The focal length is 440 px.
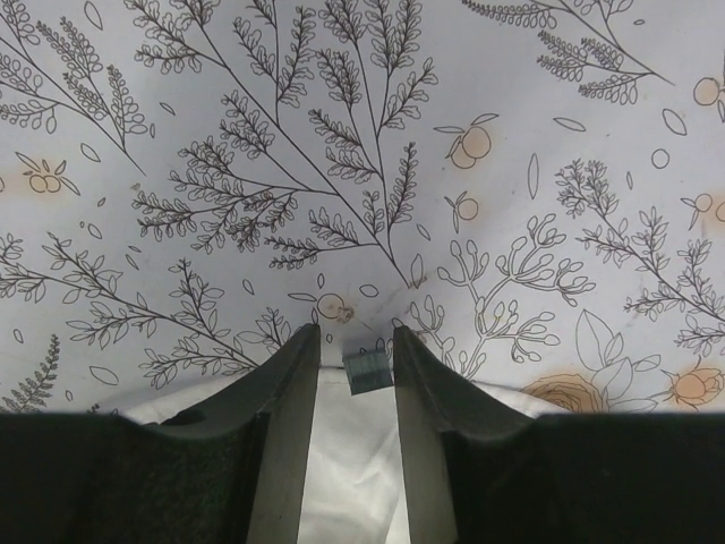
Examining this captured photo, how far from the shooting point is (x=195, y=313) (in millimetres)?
146

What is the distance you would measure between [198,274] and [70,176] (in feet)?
0.154

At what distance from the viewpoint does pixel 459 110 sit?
13.2 cm

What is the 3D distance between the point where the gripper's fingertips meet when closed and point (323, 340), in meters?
0.011

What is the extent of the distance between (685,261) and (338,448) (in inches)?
5.43

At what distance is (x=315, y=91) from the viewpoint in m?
0.128

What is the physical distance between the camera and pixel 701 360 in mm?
163

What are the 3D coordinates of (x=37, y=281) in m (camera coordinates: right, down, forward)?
(-0.105, 0.001, 0.140)

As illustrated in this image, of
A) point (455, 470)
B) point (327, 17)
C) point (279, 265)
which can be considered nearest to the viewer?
point (455, 470)

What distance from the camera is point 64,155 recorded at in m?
0.129

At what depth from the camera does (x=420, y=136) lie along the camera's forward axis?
133 millimetres

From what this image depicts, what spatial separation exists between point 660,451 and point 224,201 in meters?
0.127

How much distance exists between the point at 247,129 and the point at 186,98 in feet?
0.063

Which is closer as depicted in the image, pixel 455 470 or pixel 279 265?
pixel 455 470

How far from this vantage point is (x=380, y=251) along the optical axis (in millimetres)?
143

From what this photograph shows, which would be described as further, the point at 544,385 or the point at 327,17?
the point at 544,385

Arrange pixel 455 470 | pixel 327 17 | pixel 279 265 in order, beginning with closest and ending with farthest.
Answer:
pixel 455 470
pixel 327 17
pixel 279 265

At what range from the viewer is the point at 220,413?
0.076 meters

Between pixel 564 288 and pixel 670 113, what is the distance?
63mm

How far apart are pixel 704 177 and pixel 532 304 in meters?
0.068

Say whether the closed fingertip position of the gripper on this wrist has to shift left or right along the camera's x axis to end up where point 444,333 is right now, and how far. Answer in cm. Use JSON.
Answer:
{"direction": "right", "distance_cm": 3.1}

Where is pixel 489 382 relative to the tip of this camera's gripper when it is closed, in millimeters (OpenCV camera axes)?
(49, 19, 11)

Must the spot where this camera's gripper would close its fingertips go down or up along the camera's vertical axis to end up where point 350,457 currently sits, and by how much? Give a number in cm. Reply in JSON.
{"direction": "down", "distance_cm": 4.6}

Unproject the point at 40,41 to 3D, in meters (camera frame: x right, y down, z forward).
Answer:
(-0.090, -0.065, 0.120)

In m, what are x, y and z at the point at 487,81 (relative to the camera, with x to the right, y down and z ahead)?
(0.036, -0.058, 0.130)

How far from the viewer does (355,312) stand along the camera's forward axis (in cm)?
14.9

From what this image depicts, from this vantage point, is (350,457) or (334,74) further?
(350,457)
